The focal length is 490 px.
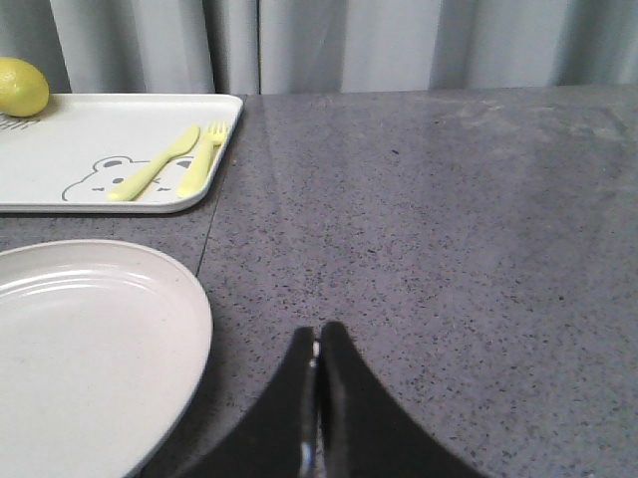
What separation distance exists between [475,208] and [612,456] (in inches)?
8.58

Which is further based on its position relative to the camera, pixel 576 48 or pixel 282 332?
pixel 576 48

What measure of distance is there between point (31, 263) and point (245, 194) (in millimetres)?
173

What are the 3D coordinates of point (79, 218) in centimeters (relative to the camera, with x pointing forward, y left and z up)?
(40.3, 19.3, 0.7)

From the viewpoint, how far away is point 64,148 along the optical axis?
0.507 meters

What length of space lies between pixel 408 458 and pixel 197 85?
650 mm

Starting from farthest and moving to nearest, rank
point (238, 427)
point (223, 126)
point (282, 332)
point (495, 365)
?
point (223, 126) > point (282, 332) > point (495, 365) > point (238, 427)

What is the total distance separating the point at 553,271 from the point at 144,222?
308mm

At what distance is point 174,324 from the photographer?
0.953 feet

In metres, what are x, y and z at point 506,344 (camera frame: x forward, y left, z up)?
(0.283, -0.110, -0.067)

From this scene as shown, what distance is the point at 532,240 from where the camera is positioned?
1.207 feet

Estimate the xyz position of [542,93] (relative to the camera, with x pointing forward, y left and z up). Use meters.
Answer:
(0.646, -0.296, 0.175)

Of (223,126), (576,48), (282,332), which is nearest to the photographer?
(282,332)

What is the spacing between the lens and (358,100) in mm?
634

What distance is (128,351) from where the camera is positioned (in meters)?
0.280

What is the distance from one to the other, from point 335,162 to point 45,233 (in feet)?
0.849

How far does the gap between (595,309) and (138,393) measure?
0.271 m

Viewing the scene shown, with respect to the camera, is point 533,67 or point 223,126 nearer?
point 223,126

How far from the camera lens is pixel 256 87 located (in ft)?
2.172

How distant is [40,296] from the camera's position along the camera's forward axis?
31.6cm

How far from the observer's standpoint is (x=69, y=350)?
28.2 centimetres

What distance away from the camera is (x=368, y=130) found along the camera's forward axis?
54.8 centimetres

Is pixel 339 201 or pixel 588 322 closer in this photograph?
pixel 588 322
